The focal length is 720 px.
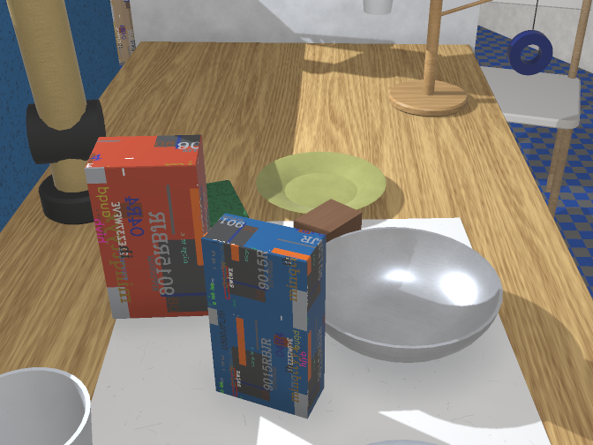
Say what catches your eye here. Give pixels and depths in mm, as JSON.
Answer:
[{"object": "plate", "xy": [320, 181], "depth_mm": 926}, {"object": "box", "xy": [266, 312], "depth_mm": 546}, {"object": "bowl", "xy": [408, 294], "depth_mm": 722}]

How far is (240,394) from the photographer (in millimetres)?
607

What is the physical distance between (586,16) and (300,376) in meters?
2.21

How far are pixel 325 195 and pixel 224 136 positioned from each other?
0.766 ft

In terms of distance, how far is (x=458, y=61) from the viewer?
1.32 meters

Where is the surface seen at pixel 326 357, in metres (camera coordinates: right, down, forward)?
(0.027, 0.123, 0.653)

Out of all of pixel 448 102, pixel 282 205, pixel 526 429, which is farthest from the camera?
pixel 448 102

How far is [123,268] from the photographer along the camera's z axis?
0.67m

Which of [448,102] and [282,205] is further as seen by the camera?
[448,102]

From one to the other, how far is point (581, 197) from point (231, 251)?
2457mm

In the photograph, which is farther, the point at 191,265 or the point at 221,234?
the point at 191,265

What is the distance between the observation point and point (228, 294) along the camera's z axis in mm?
553

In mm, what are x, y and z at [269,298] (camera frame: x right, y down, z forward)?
(-20, 57, 538)

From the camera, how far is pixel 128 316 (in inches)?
27.62

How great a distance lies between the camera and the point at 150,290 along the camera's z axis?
0.69 m

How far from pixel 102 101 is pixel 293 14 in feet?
1.41

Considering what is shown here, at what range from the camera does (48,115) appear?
0.79 meters

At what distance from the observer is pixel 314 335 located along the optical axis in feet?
1.84
